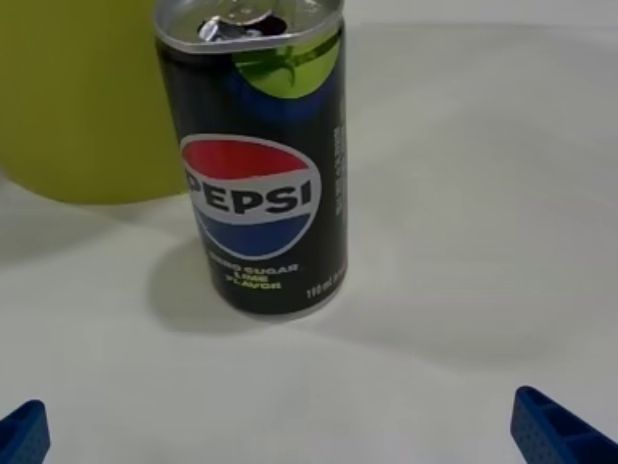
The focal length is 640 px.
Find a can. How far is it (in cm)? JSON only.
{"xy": [255, 84], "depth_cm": 15.8}
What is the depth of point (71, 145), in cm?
25.3
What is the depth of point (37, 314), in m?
0.230
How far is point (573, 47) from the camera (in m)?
0.338
